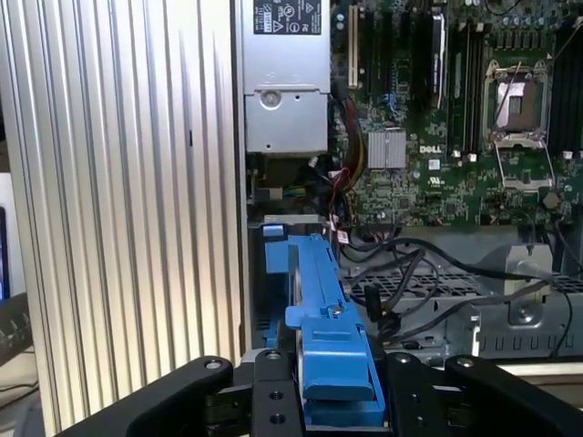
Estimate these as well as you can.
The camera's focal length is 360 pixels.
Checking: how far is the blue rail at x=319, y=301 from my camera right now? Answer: ~14 cm
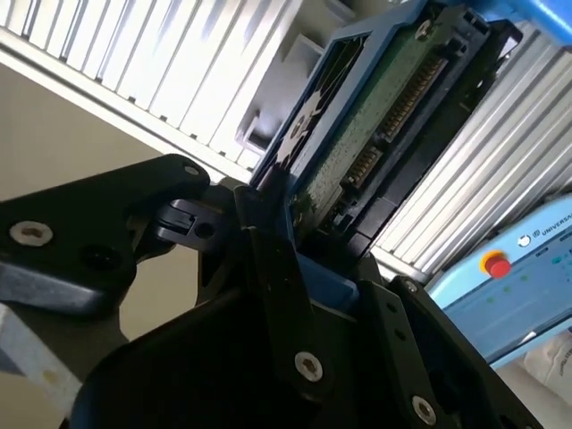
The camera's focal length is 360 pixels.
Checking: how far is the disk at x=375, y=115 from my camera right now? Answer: ~11 cm
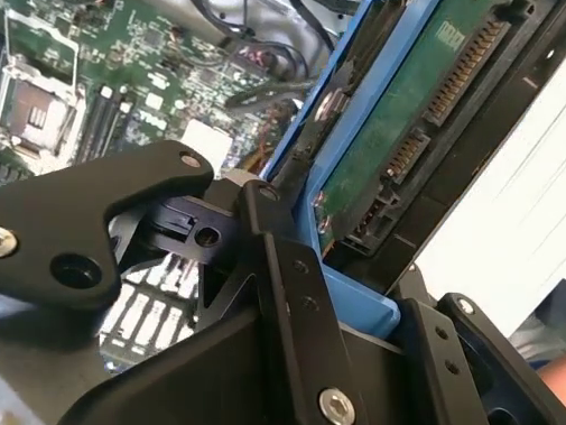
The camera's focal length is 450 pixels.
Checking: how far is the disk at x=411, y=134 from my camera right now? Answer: ~11 cm
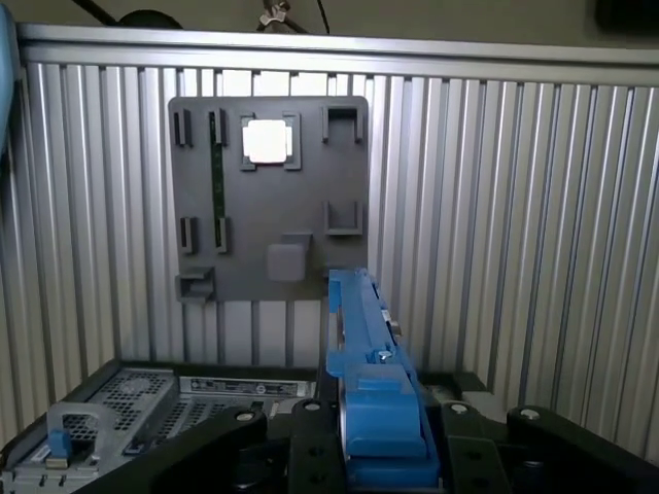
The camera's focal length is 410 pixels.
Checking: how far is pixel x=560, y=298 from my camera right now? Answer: ~46 cm
